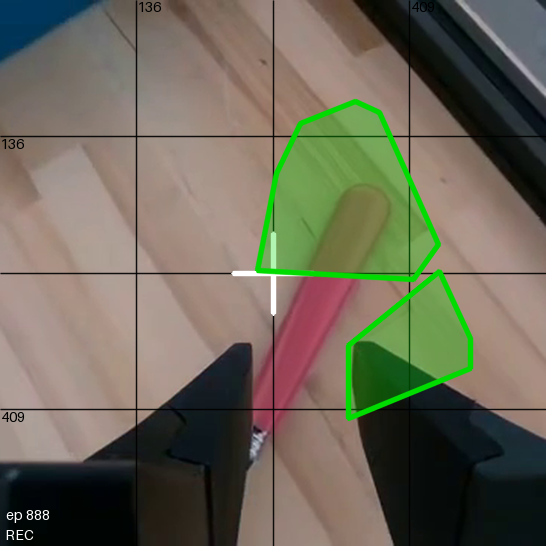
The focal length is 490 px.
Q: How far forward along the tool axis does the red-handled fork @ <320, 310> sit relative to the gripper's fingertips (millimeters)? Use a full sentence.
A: In the pointing direction, the distance still to close between the jaws and the red-handled fork @ <320, 310> is 57 millimeters.
